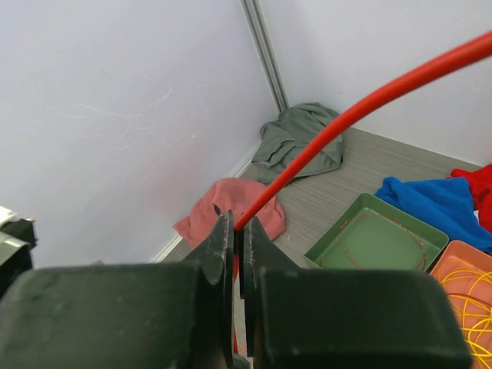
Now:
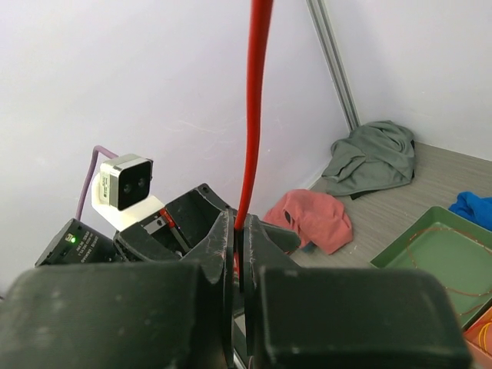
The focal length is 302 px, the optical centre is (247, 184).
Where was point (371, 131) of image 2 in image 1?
[300, 113]
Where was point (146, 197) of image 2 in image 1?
moved
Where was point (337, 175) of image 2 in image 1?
[268, 161]
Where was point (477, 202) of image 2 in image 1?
[401, 187]
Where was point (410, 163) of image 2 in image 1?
[338, 147]
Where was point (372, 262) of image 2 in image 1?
[307, 253]
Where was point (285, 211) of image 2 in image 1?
[214, 205]
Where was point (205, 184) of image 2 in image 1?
moved
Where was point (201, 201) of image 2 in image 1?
moved
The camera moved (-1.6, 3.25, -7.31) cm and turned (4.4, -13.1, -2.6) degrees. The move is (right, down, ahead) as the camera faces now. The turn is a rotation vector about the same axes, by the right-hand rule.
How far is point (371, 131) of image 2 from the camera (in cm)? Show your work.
In image 1: (300, 113)
Lens distortion: small
With the camera's turn undone = (300, 113) rotated by (-4.4, 13.1, 2.6) degrees = (377, 137)
Disparity in x = 377 − 371 = 6 px, too small to triangulate
Depth ≈ 86.8 cm
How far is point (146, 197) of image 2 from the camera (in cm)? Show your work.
In image 1: it moved, so can't triangulate
Depth ≈ 29.5 cm
